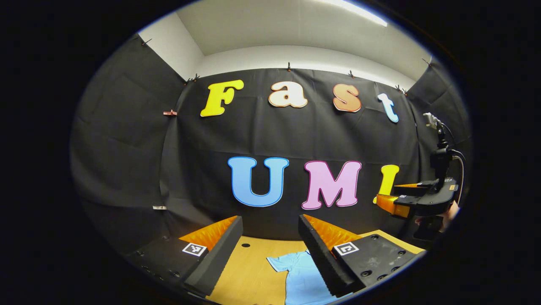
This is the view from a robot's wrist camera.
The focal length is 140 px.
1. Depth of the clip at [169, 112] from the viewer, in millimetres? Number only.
715
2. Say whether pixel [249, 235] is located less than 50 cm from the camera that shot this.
nope
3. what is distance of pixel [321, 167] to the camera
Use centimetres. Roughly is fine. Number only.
71
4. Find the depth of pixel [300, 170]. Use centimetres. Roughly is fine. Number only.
72
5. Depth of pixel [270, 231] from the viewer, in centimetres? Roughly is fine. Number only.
74
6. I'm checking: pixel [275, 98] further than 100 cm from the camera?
nope
